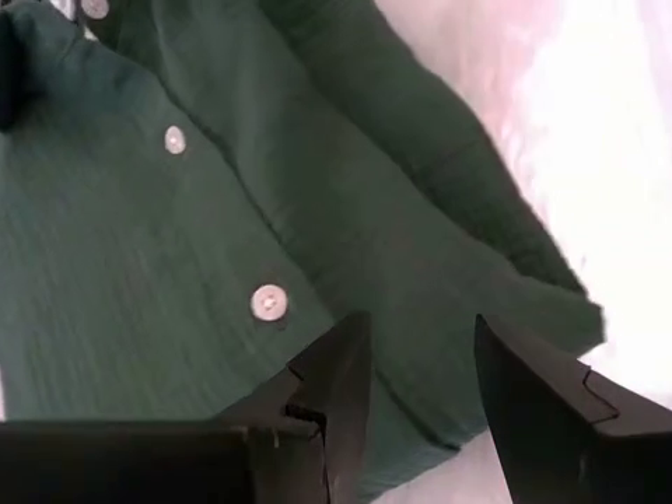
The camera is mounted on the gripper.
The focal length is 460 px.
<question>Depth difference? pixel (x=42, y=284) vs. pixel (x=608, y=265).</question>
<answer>About 48 mm</answer>
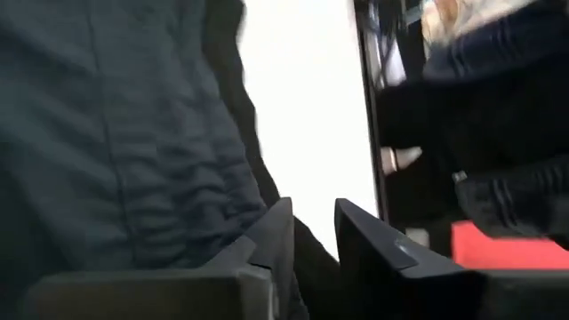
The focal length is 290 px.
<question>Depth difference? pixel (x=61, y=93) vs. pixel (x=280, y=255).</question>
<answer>About 37 mm</answer>
